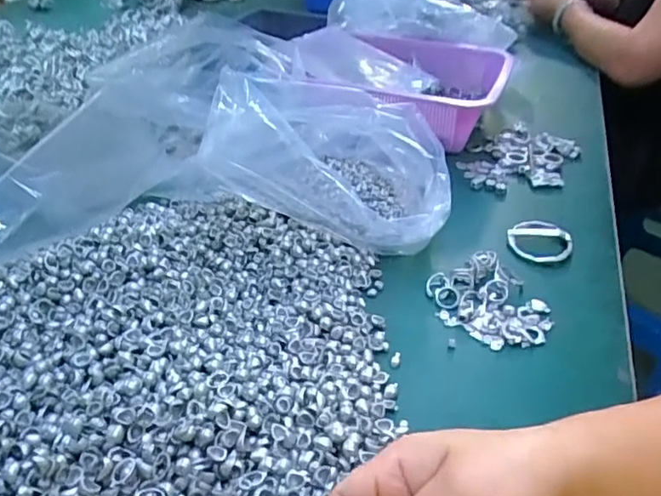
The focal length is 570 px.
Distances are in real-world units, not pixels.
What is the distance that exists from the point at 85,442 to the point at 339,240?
0.878 feet

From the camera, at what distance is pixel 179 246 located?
494 millimetres

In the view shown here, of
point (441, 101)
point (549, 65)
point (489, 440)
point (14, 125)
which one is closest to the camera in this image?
point (489, 440)

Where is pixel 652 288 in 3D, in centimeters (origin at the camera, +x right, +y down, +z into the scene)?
(71.8, 9.1, 127.5)

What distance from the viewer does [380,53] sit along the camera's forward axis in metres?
0.75

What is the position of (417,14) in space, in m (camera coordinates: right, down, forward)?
(0.110, -0.296, 0.716)

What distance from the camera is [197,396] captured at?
0.37m

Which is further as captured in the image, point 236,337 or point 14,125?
point 14,125

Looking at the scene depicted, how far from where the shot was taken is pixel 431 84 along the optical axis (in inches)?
28.76

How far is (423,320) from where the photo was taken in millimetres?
468

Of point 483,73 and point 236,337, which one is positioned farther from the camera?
point 483,73

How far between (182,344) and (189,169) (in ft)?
0.63

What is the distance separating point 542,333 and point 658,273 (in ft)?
3.19

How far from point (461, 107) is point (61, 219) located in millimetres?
416

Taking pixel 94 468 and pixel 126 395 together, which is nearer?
pixel 94 468

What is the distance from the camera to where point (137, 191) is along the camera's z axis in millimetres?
627

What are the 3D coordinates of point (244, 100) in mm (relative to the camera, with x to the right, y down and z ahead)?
(-73, -125, 480)

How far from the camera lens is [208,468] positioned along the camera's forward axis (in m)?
0.35

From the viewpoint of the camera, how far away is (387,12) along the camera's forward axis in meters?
0.75

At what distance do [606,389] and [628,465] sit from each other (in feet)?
0.49

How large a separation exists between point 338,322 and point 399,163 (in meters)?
0.22

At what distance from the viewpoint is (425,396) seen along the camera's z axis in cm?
42.2

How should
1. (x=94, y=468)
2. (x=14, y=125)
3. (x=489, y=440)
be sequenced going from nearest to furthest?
(x=489, y=440) < (x=94, y=468) < (x=14, y=125)
